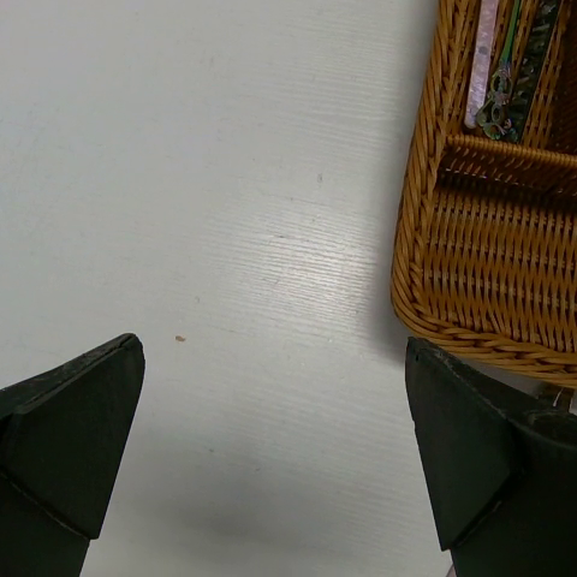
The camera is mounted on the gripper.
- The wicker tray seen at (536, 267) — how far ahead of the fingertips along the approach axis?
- Roughly 0.14 m.
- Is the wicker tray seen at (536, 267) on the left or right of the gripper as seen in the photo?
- Right.
